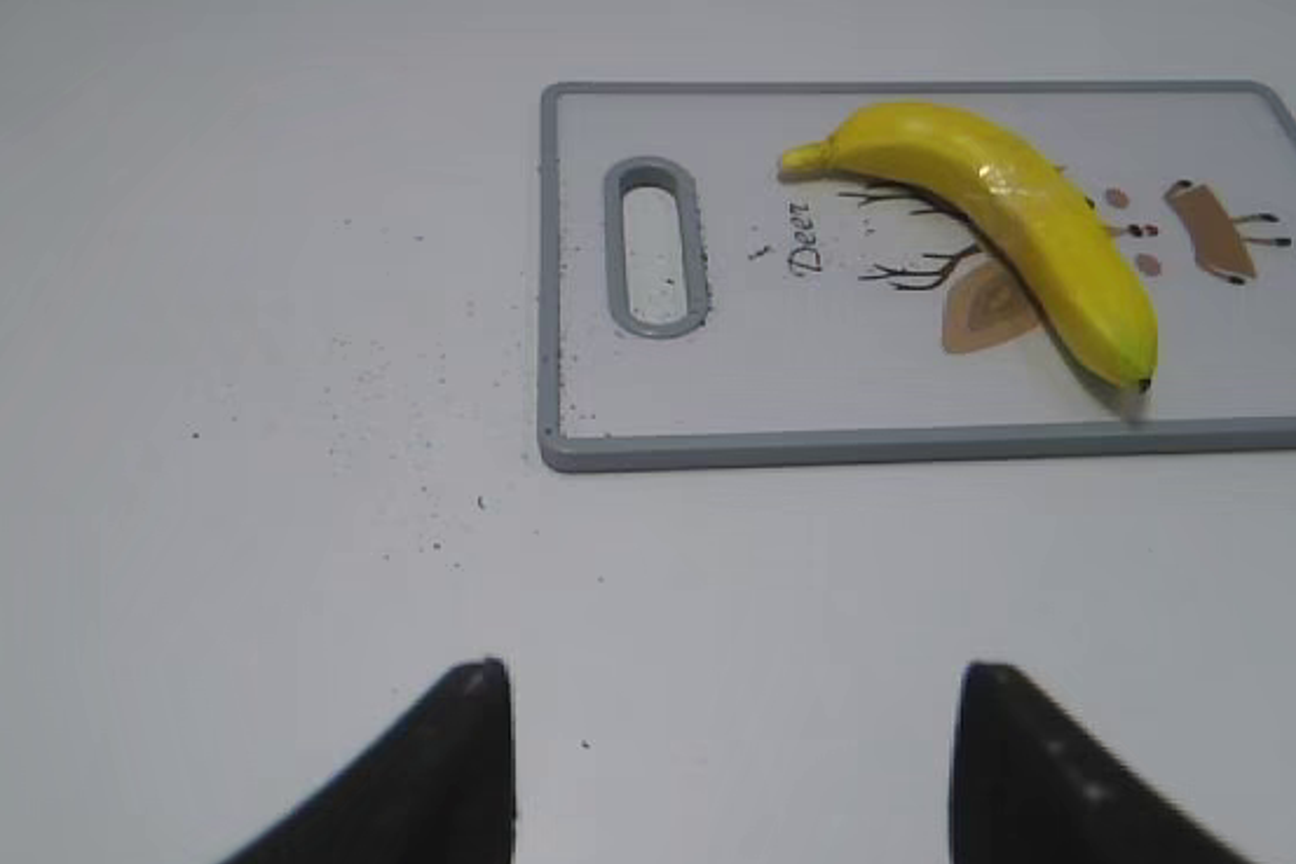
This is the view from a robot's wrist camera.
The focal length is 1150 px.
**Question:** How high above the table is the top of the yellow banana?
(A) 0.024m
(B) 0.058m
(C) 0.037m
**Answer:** (C)

